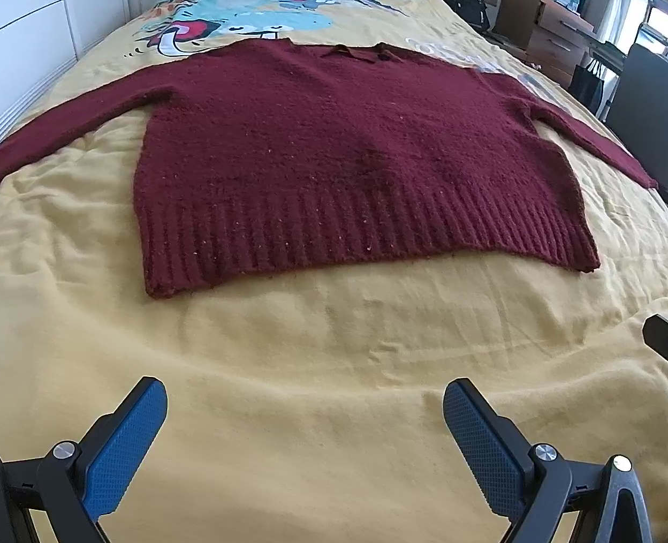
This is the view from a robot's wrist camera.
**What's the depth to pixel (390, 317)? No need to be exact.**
0.18 metres

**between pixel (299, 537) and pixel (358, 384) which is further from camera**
pixel (358, 384)

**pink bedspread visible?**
no

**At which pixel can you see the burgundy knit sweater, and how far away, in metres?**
(354, 136), 0.24 metres

